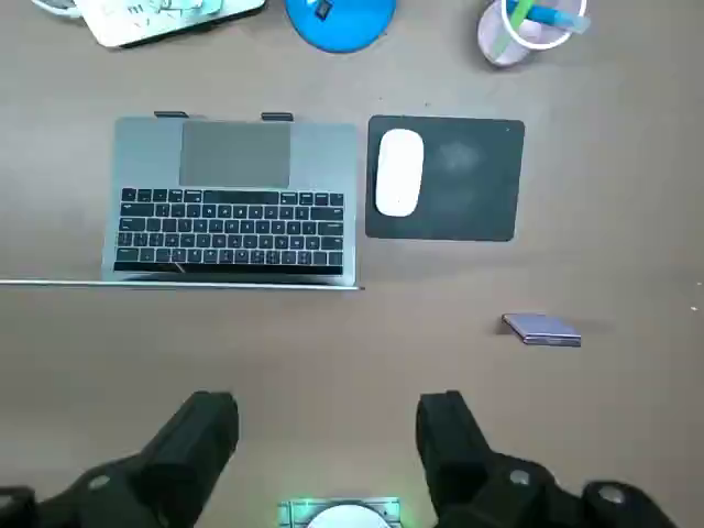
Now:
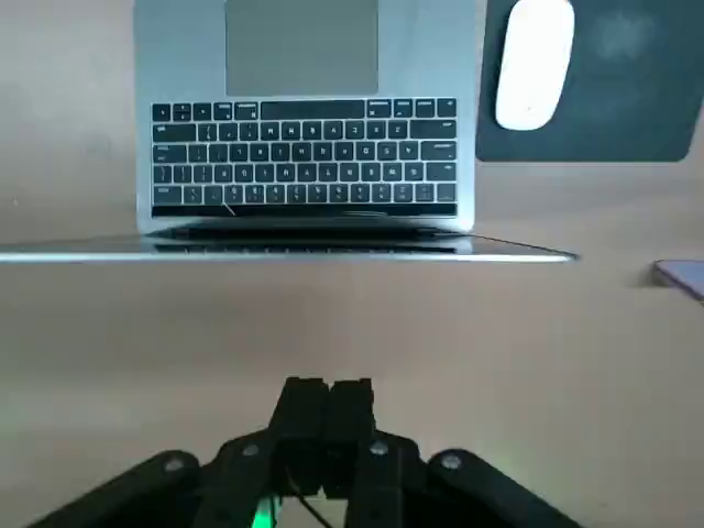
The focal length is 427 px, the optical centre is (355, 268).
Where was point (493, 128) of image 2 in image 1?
[375, 213]
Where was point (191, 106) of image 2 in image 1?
[152, 191]
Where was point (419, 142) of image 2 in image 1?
[317, 222]
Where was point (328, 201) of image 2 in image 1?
[249, 262]
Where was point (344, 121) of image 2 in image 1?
[264, 206]
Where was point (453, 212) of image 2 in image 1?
[340, 272]
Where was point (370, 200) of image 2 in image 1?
[280, 262]
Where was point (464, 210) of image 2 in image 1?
[348, 271]
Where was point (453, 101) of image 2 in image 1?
[341, 195]
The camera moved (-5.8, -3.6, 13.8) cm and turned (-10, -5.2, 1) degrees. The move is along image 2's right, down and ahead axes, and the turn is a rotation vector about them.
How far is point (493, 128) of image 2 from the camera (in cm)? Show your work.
Match in image 1: (375, 213)
Lens distortion: small
With the camera's turn undone = (375, 213) rotated by (10, 5.2, -1) degrees = (414, 133)
Disparity in x = 414 - 493 = -79 px
Pixels from centre = 414 - 355 = 59 px
Depth = (focal length * move right - pixels from centre * move ahead) / disparity = (427 * (-5.8) - 59 * 13.8) / (-79) = (-2476.6 - 814.2) / (-79) = -3290.8 / (-79) = 41.7 cm
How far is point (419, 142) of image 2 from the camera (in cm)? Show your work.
Match in image 1: (317, 222)
Lens distortion: small
With the camera's turn undone = (317, 222) rotated by (10, 5.2, -1) degrees = (354, 145)
Disparity in x = 354 - 419 = -65 px
Pixels from centre = 354 - 355 = -1 px
Depth = (focal length * move right - pixels from centre * move ahead) / disparity = (427 * (-5.8) - (-1) * 13.8) / (-65) = (-2476.6 - (-13.8)) / (-65) = -2462.8 / (-65) = 37.9 cm
